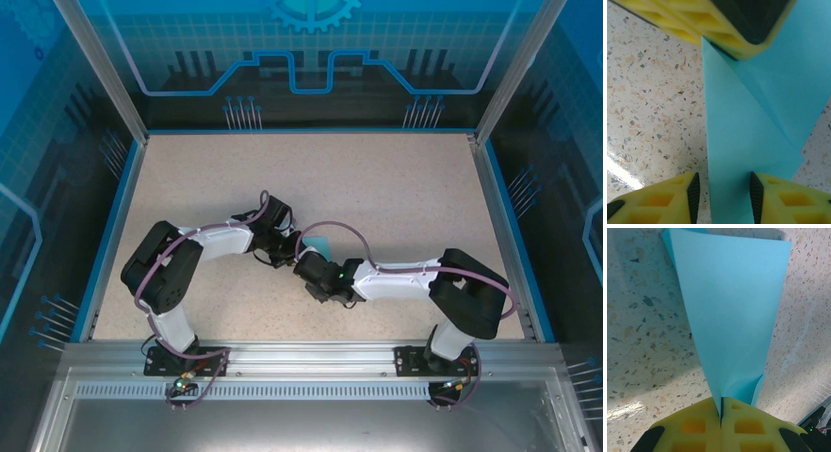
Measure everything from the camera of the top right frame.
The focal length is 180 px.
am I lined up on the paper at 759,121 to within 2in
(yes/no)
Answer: yes
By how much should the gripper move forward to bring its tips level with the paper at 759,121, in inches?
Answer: roughly 1.1in
